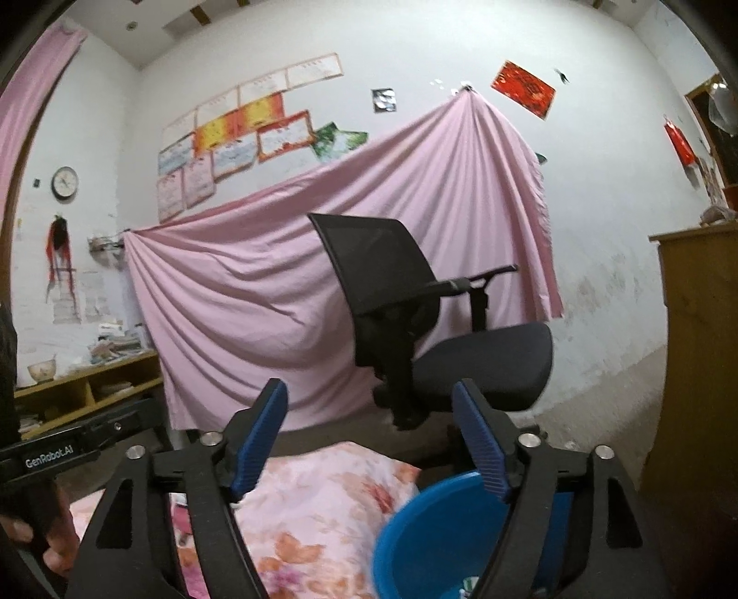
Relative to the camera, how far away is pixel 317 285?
1.062 metres

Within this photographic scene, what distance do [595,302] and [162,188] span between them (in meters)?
2.291

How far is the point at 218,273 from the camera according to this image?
3.523ft

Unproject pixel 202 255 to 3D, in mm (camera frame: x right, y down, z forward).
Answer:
(-720, -229, 1083)

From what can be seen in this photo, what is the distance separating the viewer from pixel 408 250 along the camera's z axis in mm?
946

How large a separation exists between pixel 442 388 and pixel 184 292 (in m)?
1.131

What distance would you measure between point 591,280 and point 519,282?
0.450 meters

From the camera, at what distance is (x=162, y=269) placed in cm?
108.6

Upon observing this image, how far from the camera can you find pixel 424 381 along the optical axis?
1.897 feet

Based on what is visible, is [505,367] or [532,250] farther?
[532,250]

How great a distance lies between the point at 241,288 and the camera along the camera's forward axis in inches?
42.28

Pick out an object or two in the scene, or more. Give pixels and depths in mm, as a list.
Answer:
- blue bucket (434, 535): 279 mm
- black office chair (438, 323): 1040 mm

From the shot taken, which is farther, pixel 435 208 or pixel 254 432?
pixel 435 208

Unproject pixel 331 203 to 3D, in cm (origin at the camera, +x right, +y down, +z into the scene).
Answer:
(-13.4, -40.4, 105.4)

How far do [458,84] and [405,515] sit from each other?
5.192 ft

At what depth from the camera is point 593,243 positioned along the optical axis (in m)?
1.001

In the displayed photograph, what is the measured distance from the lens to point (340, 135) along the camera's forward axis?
1075 millimetres

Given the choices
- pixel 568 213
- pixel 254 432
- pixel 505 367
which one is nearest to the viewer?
pixel 254 432
